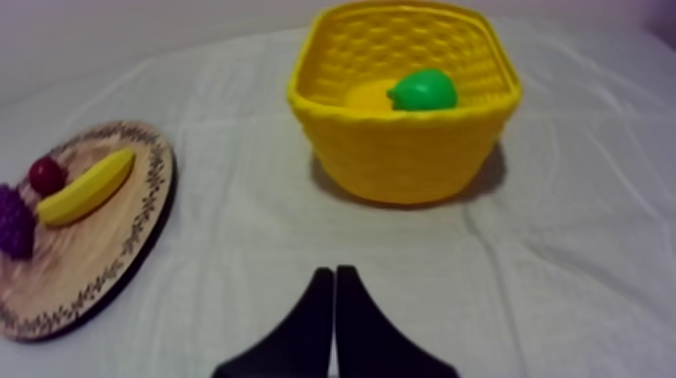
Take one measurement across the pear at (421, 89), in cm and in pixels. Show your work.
Real span ≈ 6.2 cm
Edges: (391, 89), (454, 89)
Span in the image = 454 - 391 = 63 px
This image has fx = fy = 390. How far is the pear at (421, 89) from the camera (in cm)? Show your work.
Distance from the camera = focal length * real span / span in the image = 390 * 6.2 / 63 = 38.4 cm
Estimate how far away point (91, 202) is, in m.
0.349
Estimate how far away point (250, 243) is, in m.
0.322
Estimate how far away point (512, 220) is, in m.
0.315
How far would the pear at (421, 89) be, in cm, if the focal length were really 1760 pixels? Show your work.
Distance from the camera = focal length * real span / span in the image = 1760 * 6.2 / 63 = 173.2 cm
